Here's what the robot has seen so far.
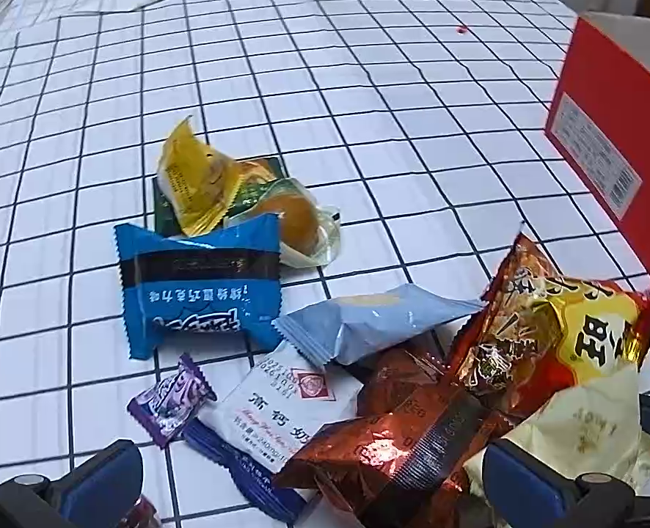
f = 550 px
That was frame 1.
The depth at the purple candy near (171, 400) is 24 cm.
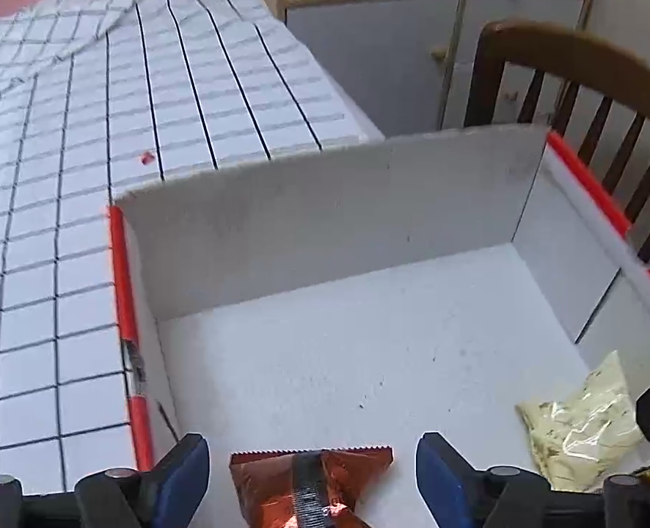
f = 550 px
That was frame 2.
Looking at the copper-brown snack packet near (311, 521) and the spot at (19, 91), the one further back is the spot at (19, 91).
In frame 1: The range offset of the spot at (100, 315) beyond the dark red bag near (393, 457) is 10 cm.
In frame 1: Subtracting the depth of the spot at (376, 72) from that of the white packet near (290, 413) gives -22 cm.
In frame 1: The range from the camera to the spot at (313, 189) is 35 cm.
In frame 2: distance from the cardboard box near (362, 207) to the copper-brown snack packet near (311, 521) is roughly 19 cm
